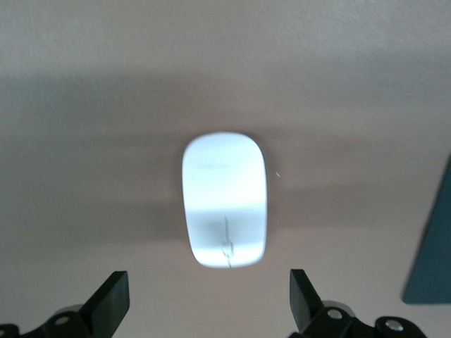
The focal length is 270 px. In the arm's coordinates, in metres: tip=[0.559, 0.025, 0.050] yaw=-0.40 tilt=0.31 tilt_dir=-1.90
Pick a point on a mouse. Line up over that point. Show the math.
Mouse: at (224, 201)
Where the gripper would land: (212, 227)
Error right in the picture ≈ 0.010 m
Error up in the picture ≈ 0.023 m
Picture right, in the arm's axes = (cos(yaw), sin(yaw)) = (cos(-0.40), sin(-0.40)) = (0.921, -0.389)
Picture up, in the arm's axes = (-sin(yaw), cos(yaw)) = (0.389, 0.921)
Move = error right * picture right + error up * picture up = 0.010 * (0.921, -0.389) + 0.023 * (0.389, 0.921) = (0.018, 0.017) m
Target = tip + move = (0.559, 0.025) + (0.018, 0.017) = (0.577, 0.042) m
Length of the move = sqrt(0.018^2 + 0.017^2) = 0.025 m
Lined up already (within 0.02 m)? 0.025 >= 0.02, so no
